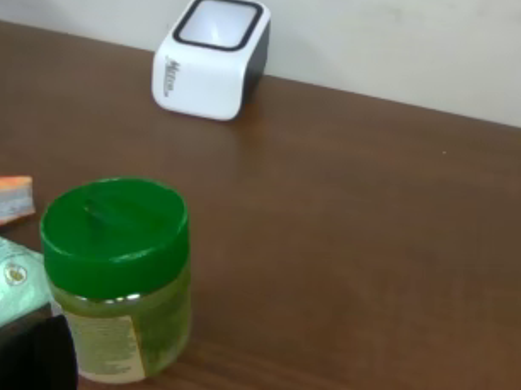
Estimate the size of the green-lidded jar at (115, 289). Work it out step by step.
Actual size ≈ 10.0 cm
Opposite edges: (113, 179), (118, 382)
Size in the image = √((118 - 113)² + (382 - 179)²) = 203 px
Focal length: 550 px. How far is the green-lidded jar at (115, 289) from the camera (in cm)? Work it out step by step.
Distance from the camera = focal length · actual size / size in the image = 550 · 10.0 / 203 = 27.1 cm
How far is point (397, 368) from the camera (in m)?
0.309
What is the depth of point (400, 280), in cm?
37.6
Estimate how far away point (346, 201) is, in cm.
44.8
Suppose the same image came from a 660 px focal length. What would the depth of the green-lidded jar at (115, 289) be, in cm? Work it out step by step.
Distance from the camera = focal length · actual size / size in the image = 660 · 10.0 / 203 = 32.5 cm
